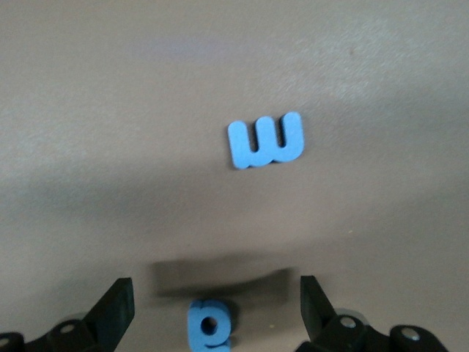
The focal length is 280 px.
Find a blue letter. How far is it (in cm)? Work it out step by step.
Pixel: (269, 152)
Edge pixels: (230, 146), (303, 135)
Apparent span = sqrt((303 - 230)**2 + (146 - 135)**2) = 74 px
Real span ~ 3.7 cm
Distance from the camera = focal length * real span / apparent span = 280 * 3.7 / 74 = 14.0 cm
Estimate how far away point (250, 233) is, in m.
0.158
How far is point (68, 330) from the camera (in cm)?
10.1
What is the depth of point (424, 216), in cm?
15.7
